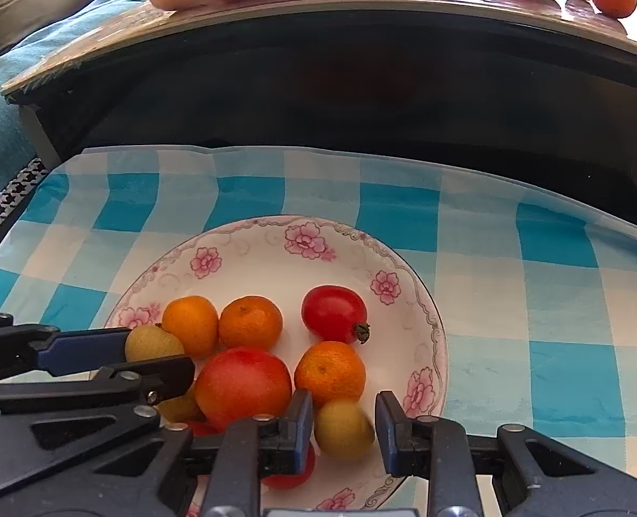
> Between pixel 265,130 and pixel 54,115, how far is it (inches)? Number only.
8.3
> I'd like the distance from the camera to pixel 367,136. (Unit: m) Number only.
0.258
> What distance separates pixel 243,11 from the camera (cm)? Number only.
18.7
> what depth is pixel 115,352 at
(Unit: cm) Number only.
16.5
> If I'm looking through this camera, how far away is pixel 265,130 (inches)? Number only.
10.7
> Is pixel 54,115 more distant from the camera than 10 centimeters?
yes
